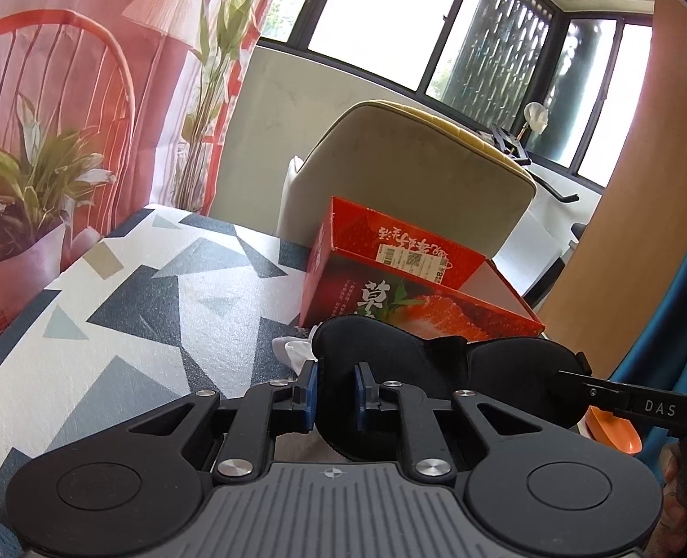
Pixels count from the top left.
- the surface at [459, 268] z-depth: 601 millimeters
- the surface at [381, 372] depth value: 168 millimeters
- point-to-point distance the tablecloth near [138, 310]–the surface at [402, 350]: 305 millimeters
